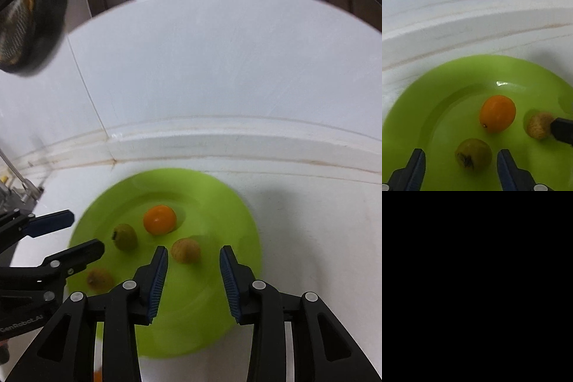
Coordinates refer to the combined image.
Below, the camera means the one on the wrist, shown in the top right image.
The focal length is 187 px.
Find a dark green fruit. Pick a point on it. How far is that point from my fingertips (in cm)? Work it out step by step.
Where the fingertips would meet: pixel (460, 154), depth ≈ 13.1 cm
Dark green fruit: pixel (473, 153), depth ≈ 13.2 cm
Forward = object depth - fingertip depth = 13.2 - 13.1 = 0.1 cm
Right of the fingertips ≈ 0.9 cm
Down from the fingertips ≈ 0.0 cm
Total distance = √(forward² + right² + down²) = √(0.1² + 0.9² + 0.0²) = 0.9 cm
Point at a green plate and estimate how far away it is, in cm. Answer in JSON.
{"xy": [409, 130], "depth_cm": 15.5}
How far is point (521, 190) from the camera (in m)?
0.077
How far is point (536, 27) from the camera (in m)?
0.273
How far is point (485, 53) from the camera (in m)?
0.236
